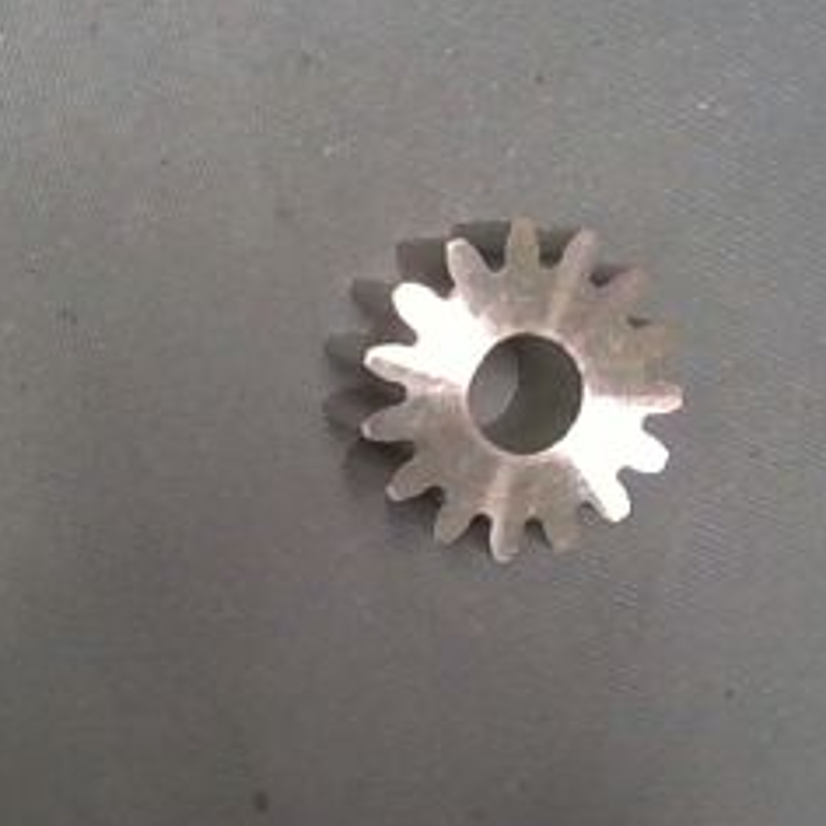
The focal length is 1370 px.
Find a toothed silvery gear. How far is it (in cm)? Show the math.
Pixel: (526, 460)
Edges: (365, 433), (668, 349)
Apparent size = sqrt((668 - 365)^2 + (433 - 349)^2) = 314 px
Real size ≈ 3.8 cm
Distance from the camera = focal length * real size / apparent size = 1370 * 3.8 / 314 = 16.6 cm
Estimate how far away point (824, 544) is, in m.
0.202
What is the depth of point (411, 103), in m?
0.175
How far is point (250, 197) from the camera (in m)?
0.173
